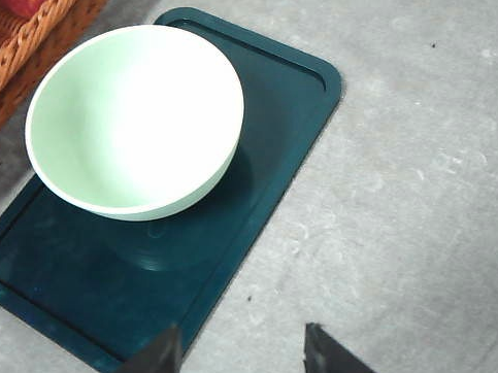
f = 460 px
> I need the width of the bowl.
5.1 in
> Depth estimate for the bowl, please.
13.3 in
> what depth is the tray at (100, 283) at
12.2 in
